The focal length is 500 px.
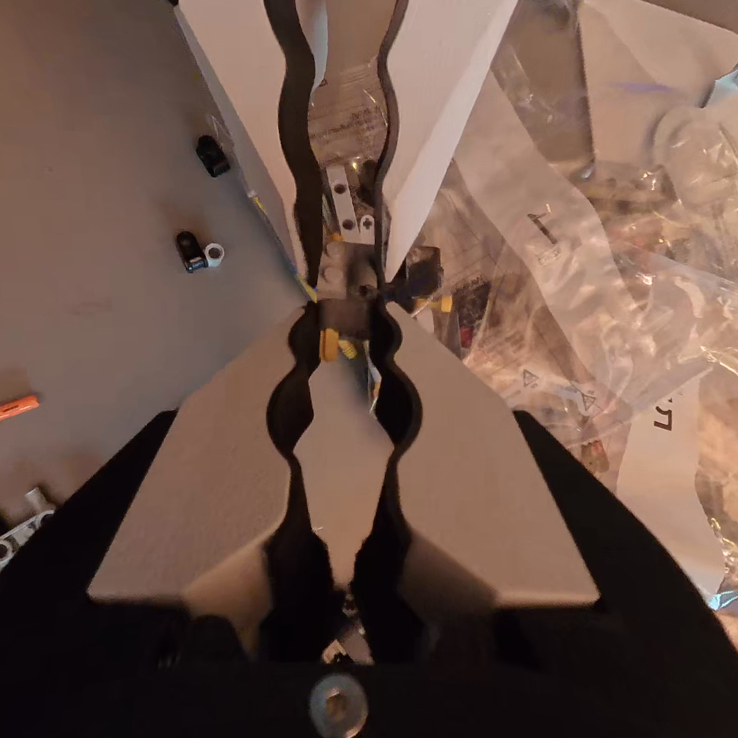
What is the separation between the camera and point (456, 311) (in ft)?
0.754

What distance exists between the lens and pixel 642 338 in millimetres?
227

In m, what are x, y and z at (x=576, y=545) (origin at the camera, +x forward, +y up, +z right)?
(0.072, -0.025, 0.029)

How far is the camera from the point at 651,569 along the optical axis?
6.9 cm

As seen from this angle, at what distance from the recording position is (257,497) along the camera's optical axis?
7.6 centimetres

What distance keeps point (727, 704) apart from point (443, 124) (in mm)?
103

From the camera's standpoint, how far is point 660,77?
32.7 centimetres

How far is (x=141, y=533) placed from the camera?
0.228 ft

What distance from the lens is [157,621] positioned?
0.060 meters

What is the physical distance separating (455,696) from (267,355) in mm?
74

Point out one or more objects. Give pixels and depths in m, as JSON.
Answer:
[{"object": "yellow pin", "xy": [328, 340], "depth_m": 0.130}]

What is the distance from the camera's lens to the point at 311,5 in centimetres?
12.7

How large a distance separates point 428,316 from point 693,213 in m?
0.181

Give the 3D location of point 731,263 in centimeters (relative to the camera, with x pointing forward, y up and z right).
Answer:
(29.6, 6.0, 20.6)
